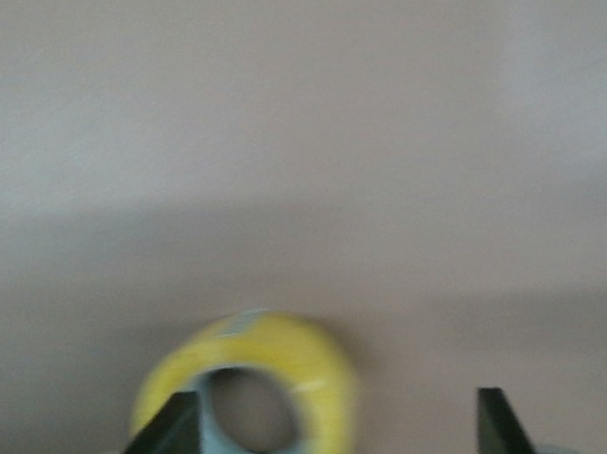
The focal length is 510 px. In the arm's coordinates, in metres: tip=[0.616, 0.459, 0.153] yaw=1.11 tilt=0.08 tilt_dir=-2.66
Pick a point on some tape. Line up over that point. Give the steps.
Tape: at (325, 405)
Spot straight below the gripper: (370, 296)
Offset right in the image ≈ -0.021 m
Offset up in the image ≈ -0.048 m
Image right, in the arm's axes = (cos(yaw), sin(yaw)) = (cos(1.11), sin(1.11)) = (0.445, 0.896)
Image up, in the arm's axes = (-sin(yaw), cos(yaw)) = (-0.896, 0.445)
Move = offset right · image right + offset up · image up = -0.021 · (0.445, 0.896) + (-0.048) · (-0.896, 0.445) = (0.034, -0.040) m
Goal = tip + move = (0.616, 0.459) + (0.034, -0.040) = (0.650, 0.419) m
Length of the move = √(0.034² + (-0.040)²) = 0.052 m
Lined up to begin with (within 0.02 m)? 0.052 ≥ 0.02, so no
